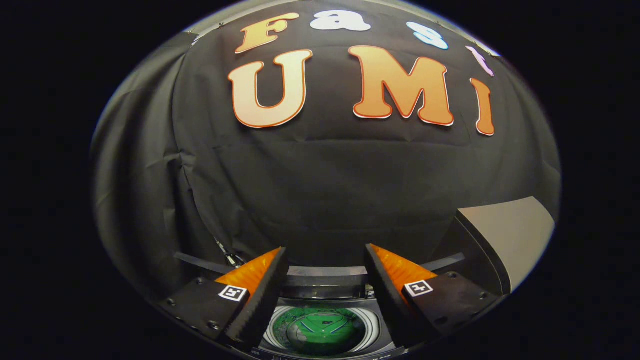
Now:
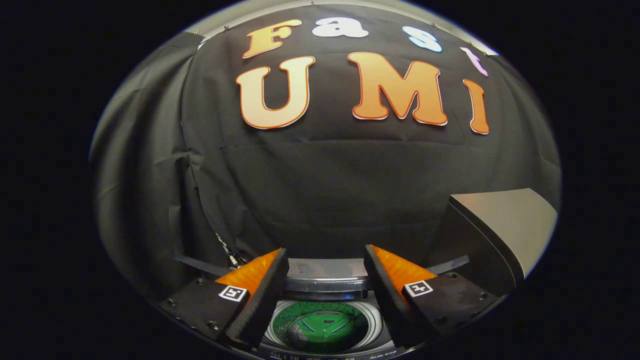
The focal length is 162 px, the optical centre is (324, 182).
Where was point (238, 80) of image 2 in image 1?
[230, 76]
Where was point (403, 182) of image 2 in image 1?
[405, 185]
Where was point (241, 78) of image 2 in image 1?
[233, 74]
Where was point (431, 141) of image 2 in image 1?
[435, 142]
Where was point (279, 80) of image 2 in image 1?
[274, 76]
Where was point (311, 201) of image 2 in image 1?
[309, 204]
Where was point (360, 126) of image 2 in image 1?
[361, 125]
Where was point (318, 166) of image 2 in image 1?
[315, 168]
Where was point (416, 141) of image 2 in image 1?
[420, 142]
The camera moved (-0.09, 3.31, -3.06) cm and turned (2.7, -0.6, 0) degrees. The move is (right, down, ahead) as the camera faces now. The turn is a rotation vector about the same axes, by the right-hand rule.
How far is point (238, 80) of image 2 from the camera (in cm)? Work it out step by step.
In image 1: (230, 76)
Lens distortion: too large to triangulate
Depth by eye ≈ 44.4 cm
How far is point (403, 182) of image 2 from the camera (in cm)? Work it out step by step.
In image 1: (405, 185)
Lens distortion: too large to triangulate
Depth by eye ≈ 53.1 cm
